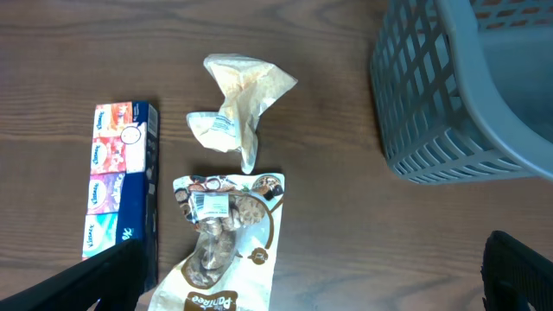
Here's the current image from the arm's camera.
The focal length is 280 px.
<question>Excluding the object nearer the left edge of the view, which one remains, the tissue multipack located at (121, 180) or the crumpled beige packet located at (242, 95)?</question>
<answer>the crumpled beige packet</answer>
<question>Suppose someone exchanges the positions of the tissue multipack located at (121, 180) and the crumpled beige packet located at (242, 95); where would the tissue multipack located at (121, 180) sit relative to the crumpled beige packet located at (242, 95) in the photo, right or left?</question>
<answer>right</answer>
